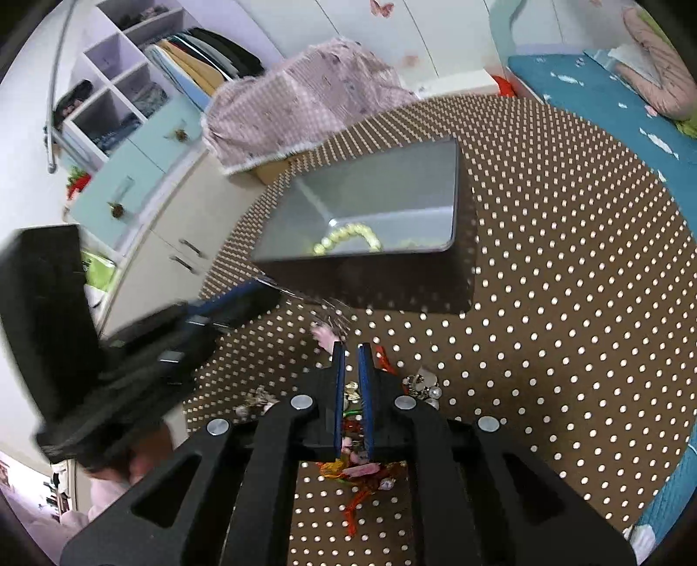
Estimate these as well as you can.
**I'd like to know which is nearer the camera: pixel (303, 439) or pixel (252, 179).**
pixel (303, 439)

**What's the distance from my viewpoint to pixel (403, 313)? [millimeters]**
roughly 180 mm

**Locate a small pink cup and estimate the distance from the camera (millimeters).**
The camera can't see the small pink cup from here.

